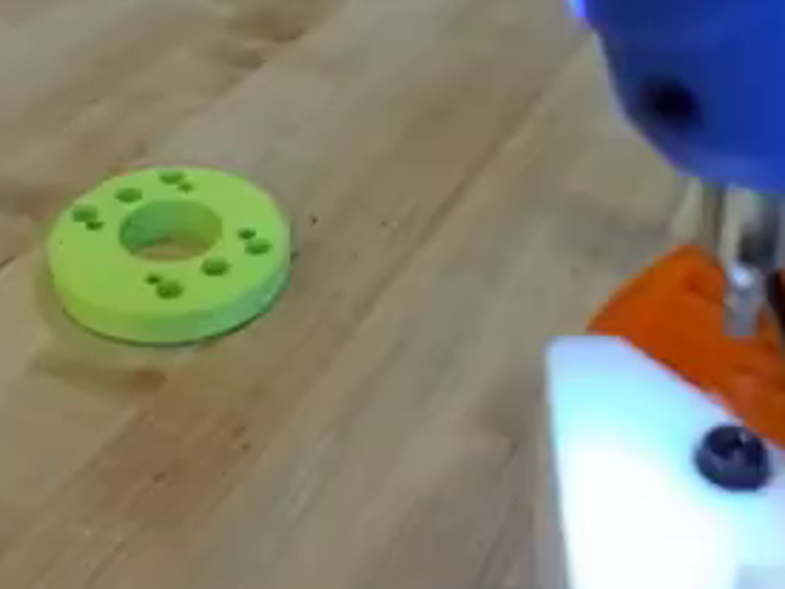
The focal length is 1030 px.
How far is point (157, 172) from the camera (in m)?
0.425
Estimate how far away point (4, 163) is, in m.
0.450
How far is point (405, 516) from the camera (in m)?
0.330
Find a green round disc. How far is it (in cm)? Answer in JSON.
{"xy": [172, 240], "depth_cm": 41.4}
